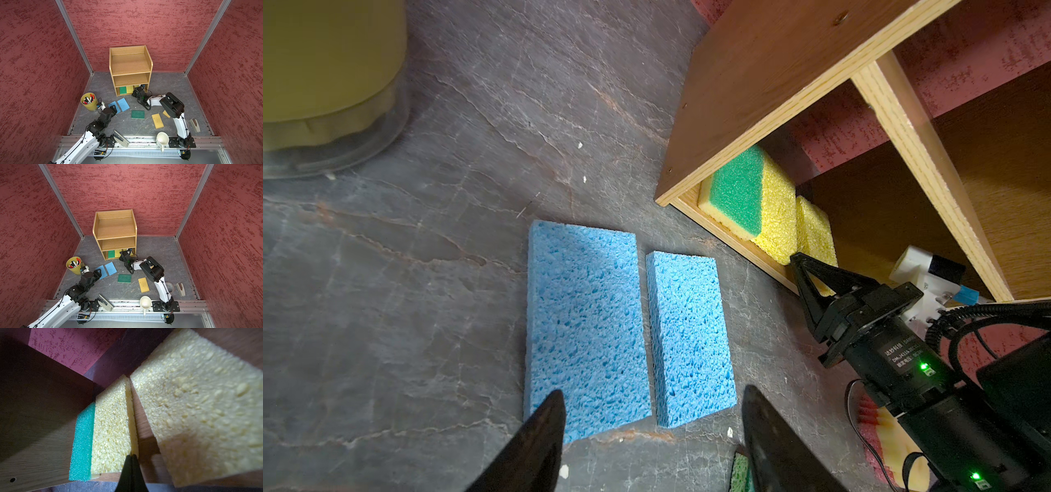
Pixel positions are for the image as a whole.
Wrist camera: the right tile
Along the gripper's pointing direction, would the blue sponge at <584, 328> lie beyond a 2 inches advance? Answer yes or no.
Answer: Yes.
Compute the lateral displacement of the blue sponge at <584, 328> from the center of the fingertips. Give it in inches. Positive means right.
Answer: -1.6
